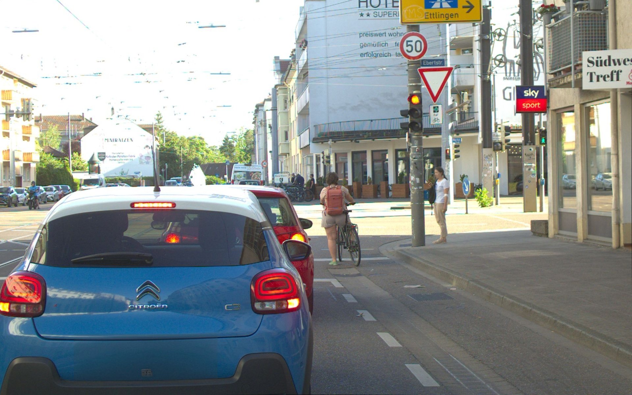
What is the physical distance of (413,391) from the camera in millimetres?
8168

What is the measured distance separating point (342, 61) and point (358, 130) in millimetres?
4630

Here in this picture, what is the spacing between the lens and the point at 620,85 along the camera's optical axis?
57.9 ft

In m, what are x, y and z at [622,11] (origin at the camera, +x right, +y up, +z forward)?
(5.15, 3.03, 18.82)

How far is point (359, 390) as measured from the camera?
8293 mm

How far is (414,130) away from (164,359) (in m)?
60.8

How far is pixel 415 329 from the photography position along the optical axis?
11860mm

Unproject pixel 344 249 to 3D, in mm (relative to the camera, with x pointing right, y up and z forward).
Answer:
(551, -1005, 20363)

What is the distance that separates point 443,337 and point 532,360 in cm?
179

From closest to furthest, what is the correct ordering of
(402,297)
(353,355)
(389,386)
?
(389,386) < (353,355) < (402,297)

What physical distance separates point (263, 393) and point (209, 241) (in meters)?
0.83

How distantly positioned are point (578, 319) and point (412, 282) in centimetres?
599

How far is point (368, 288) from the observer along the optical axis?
53.7ft

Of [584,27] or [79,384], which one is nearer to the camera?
[79,384]

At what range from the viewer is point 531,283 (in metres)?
14.6

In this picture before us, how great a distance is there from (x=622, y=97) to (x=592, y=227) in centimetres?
311

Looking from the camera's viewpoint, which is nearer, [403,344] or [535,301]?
[403,344]

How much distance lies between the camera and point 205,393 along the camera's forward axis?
556 centimetres

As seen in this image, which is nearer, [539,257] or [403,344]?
[403,344]

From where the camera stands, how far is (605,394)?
7880mm

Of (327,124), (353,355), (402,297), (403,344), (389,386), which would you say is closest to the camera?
(389,386)

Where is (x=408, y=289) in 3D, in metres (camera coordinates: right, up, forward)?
(1.32, -1.34, 15.75)

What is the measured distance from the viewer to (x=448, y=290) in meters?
15.3
